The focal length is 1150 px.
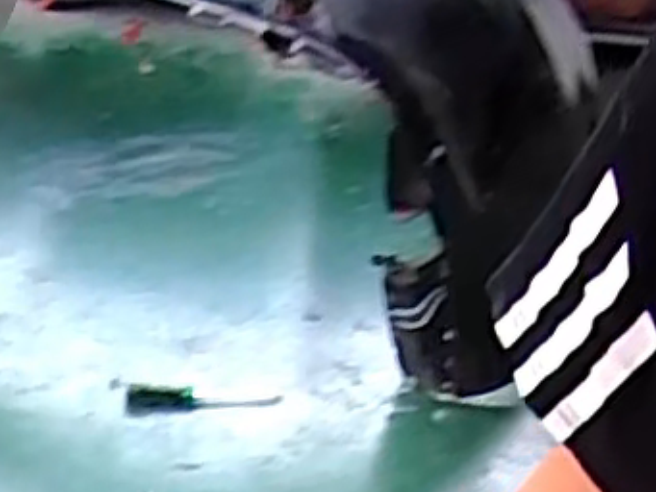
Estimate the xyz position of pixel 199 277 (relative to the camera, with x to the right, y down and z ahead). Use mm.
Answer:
(-246, 60, 2208)

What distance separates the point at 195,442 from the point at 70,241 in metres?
0.603

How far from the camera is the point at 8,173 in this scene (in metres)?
2.358

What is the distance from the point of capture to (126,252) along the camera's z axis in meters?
2.231

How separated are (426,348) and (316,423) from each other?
0.782ft

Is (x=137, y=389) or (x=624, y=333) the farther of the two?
(x=137, y=389)

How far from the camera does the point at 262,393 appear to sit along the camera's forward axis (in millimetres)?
2010

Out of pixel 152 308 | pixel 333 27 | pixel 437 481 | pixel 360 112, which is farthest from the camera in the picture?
pixel 360 112

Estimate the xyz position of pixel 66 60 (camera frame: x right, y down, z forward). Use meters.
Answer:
(-0.577, -0.413, 2.523)

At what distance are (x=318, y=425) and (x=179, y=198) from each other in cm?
65.6

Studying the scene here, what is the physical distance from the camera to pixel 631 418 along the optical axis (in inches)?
14.48

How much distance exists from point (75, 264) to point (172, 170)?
32.9 centimetres

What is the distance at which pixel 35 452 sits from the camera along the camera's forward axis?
186.5cm

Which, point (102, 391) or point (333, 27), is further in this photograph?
point (102, 391)

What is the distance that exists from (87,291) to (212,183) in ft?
1.200

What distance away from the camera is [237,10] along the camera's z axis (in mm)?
1690

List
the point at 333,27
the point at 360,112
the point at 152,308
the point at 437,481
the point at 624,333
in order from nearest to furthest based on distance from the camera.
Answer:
the point at 624,333 → the point at 333,27 → the point at 437,481 → the point at 152,308 → the point at 360,112

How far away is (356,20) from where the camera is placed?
1.646m

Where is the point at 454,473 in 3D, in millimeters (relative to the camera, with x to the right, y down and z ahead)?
(193, 355, 1835)

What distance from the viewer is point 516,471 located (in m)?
1.864

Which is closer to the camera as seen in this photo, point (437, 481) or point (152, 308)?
point (437, 481)

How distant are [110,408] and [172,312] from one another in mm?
323

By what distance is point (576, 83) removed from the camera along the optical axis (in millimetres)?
2029
